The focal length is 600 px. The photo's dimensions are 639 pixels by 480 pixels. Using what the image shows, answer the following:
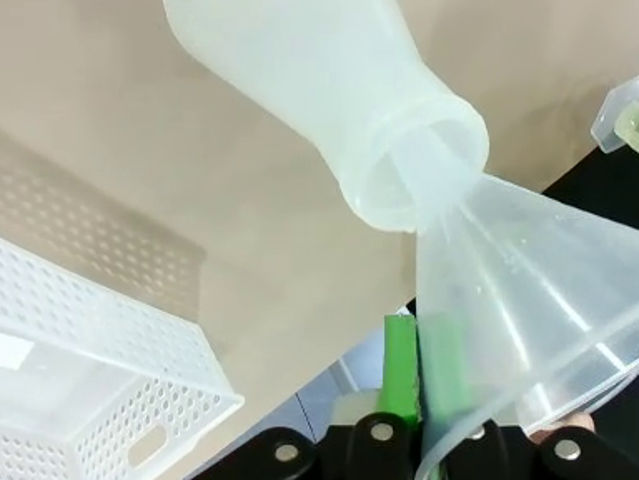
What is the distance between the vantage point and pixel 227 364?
516 millimetres

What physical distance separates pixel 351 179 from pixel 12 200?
0.780 ft

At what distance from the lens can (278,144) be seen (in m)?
0.368

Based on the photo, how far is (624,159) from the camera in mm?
517

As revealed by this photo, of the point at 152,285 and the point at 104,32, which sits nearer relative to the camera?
the point at 104,32

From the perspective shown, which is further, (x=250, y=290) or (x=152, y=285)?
(x=250, y=290)

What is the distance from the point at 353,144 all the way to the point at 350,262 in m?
0.316

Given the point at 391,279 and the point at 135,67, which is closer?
the point at 135,67

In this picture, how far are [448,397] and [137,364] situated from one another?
0.913 ft

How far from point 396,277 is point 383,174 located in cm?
35.9

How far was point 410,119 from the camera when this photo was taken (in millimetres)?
162

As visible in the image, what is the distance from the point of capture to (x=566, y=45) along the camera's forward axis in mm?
399

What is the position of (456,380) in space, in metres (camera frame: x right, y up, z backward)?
(0.026, -0.028, -0.114)

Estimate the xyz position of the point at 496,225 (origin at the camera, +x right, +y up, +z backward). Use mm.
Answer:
(42, 3, -138)

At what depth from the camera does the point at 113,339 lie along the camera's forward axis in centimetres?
35.2

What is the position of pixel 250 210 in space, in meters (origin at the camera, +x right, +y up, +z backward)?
(-0.046, 0.019, -0.400)

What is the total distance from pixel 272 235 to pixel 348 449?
0.326m

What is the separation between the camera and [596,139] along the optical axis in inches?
19.38

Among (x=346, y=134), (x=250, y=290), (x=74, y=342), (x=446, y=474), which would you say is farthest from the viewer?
(x=250, y=290)

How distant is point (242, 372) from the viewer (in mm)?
535

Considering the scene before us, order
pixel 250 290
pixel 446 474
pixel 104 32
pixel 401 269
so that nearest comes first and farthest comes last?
pixel 446 474
pixel 104 32
pixel 250 290
pixel 401 269

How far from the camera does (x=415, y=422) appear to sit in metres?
0.109

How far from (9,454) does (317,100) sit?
42.9 centimetres
